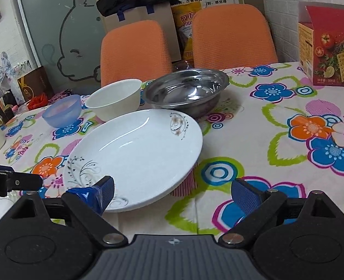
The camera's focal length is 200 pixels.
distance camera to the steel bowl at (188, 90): 14.2 in
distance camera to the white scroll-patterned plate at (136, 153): 11.2 in
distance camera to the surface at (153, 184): 9.1 in
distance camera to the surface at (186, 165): 8.2 in
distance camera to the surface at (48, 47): 55.6 in
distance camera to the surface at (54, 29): 51.7 in
